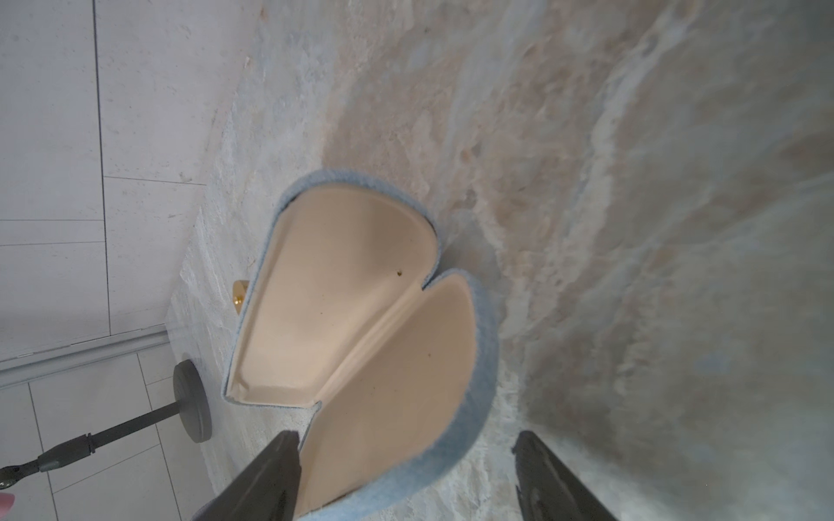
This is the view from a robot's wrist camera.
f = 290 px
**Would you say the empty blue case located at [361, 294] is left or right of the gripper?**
left

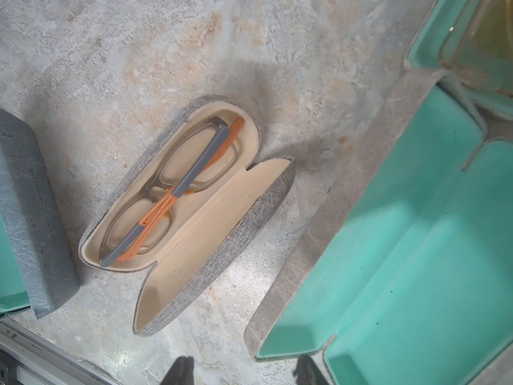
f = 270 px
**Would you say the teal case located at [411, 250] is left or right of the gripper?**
right

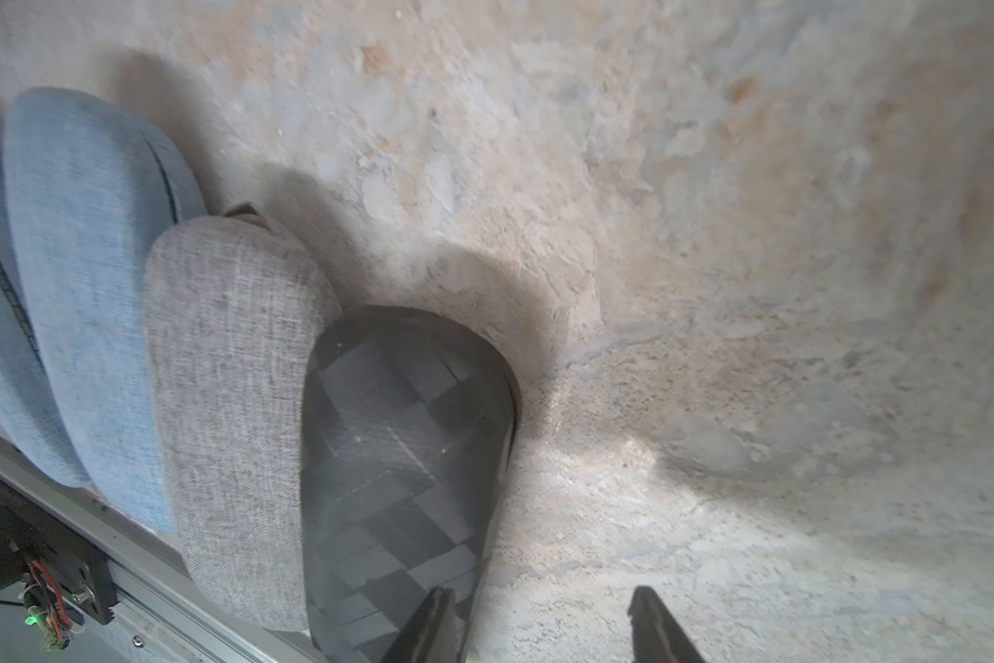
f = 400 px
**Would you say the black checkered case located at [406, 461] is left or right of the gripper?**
left

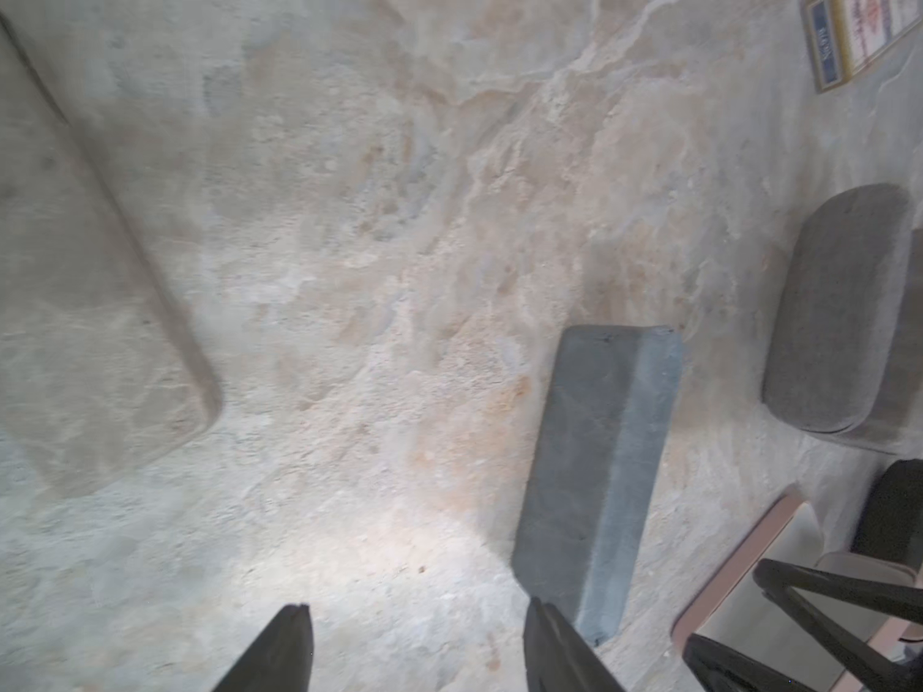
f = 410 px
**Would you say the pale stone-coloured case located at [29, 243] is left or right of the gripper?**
left

